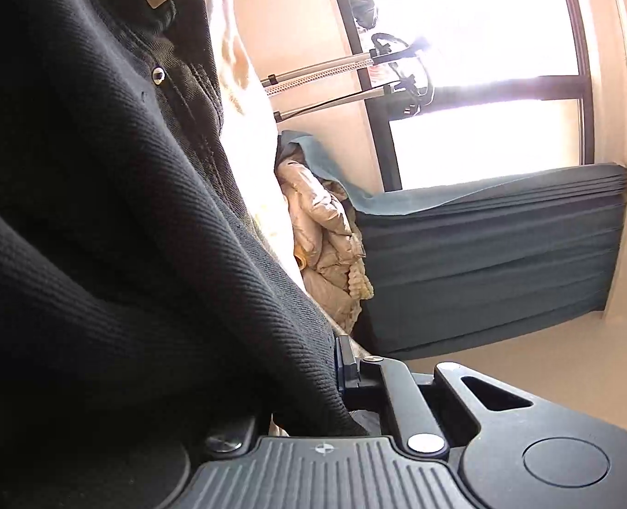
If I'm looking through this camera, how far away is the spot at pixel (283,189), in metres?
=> 1.183 m
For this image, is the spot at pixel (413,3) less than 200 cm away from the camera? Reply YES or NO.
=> YES
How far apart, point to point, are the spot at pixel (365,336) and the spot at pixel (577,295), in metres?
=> 1.532 m
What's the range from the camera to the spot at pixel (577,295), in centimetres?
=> 186.3 cm
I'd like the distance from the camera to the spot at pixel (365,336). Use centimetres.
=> 208.0 cm
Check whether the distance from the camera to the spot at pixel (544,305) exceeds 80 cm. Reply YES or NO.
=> YES
